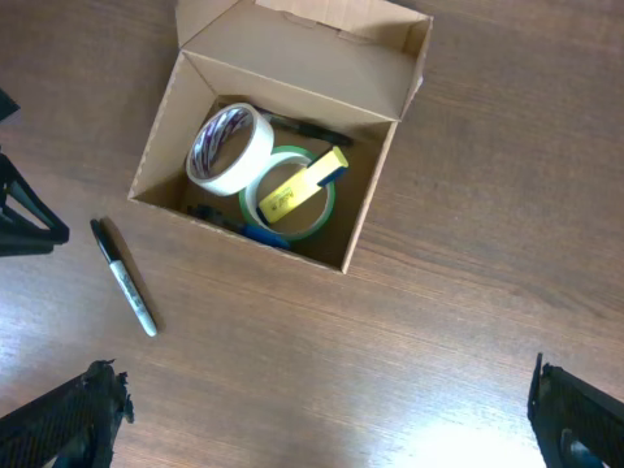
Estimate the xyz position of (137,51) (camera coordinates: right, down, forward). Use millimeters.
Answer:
(-188, -197, 460)

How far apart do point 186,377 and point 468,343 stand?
0.298 metres

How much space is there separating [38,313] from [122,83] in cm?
26.3

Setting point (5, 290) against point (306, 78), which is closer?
point (306, 78)

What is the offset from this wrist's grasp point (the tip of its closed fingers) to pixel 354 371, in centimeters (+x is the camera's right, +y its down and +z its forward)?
(4.1, 10.9, 34.5)

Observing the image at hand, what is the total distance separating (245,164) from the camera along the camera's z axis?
0.378 m

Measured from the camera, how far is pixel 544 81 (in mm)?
437

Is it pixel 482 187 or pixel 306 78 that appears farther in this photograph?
pixel 482 187

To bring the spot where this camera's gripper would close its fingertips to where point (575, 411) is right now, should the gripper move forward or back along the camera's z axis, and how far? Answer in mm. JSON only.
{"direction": "back", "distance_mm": 18}

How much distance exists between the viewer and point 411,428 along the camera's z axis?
1.427 ft

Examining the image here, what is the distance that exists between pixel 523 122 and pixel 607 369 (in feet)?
0.899

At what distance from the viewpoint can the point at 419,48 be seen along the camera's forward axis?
1.388ft

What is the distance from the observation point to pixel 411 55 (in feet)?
1.421

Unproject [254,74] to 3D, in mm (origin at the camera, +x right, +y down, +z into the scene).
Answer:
(-48, -134, 355)

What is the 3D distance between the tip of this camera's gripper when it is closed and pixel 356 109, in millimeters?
292

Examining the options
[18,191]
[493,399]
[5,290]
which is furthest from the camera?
[5,290]

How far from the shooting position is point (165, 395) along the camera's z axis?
17.71 inches

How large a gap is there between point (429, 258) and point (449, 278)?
0.030 metres

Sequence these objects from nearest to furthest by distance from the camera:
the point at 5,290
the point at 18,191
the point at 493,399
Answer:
the point at 18,191 → the point at 493,399 → the point at 5,290

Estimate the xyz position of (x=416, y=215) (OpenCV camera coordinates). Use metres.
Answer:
(0.111, -0.020, 0.440)

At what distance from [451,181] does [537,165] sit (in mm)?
93

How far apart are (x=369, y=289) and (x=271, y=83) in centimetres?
22.4

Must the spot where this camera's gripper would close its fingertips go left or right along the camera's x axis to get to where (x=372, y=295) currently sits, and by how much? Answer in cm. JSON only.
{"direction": "right", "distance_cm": 6.0}

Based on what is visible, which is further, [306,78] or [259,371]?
[259,371]

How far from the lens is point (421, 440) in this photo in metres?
0.434

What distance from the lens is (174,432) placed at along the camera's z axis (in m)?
0.448

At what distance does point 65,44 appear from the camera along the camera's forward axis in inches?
18.29
